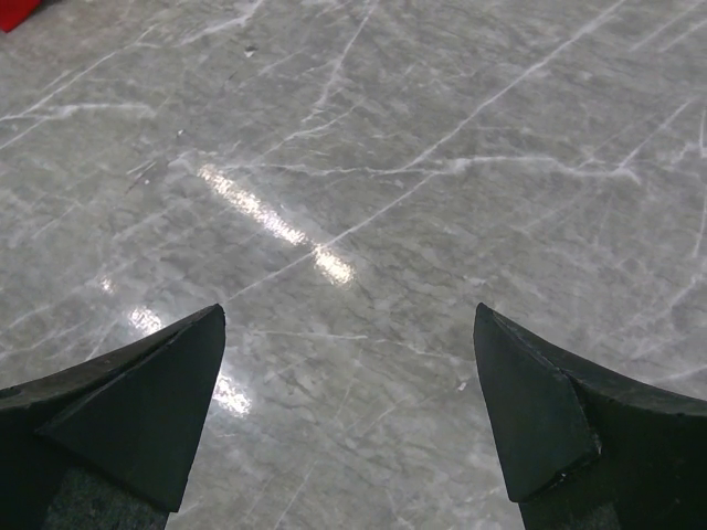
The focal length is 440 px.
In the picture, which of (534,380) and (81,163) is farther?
(81,163)

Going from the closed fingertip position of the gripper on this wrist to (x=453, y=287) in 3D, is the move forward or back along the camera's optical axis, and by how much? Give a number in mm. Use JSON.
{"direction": "forward", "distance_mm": 204}

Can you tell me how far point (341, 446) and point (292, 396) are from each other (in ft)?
0.18

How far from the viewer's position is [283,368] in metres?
0.35

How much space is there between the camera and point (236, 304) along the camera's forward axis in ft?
1.19

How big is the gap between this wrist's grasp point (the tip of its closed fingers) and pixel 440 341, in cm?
21.0

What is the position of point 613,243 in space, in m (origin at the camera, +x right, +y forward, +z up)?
(0.205, 0.352, 0.016)

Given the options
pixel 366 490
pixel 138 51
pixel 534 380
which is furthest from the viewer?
pixel 138 51

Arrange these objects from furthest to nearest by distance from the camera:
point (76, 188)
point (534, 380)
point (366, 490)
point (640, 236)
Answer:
point (76, 188), point (640, 236), point (366, 490), point (534, 380)

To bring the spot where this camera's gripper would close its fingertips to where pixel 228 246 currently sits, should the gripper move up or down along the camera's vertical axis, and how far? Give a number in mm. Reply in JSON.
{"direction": "up", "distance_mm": 32}

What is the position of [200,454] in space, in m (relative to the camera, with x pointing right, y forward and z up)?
(-0.126, 0.337, -0.150)

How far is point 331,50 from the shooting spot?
416 millimetres

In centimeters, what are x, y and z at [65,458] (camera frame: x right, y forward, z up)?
(-4.9, 7.1, -3.3)

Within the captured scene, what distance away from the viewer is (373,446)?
0.33 m

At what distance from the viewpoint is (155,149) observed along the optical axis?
405 mm

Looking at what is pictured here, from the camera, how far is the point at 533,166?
37.3 cm

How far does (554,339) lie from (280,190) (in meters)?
0.26

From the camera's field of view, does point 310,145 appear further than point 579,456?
Yes

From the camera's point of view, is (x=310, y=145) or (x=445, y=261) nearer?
(x=445, y=261)

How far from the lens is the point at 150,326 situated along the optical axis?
1.197 ft

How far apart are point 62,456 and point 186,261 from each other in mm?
324

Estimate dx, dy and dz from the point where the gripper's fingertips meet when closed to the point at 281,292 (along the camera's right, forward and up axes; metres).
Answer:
(-0.062, 0.214, -0.006)

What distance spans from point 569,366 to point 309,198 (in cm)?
31.2

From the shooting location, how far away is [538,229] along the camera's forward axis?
1.178 ft

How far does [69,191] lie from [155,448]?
1.284 ft

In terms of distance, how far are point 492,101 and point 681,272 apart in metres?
0.21

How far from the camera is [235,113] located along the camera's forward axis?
407 mm
